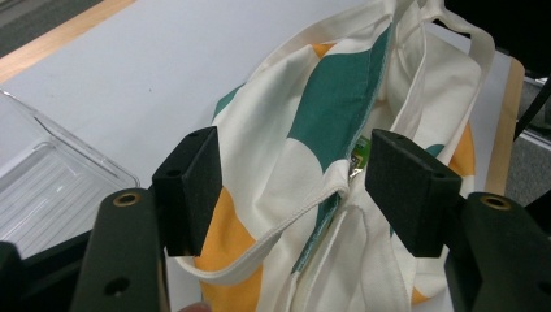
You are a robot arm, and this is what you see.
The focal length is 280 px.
distance from camera to pixel 228,139: 0.235 m
closest to lens, pixel 157,60 or pixel 168,242: pixel 168,242
pixel 89,225–pixel 508,141 distance: 0.471 m
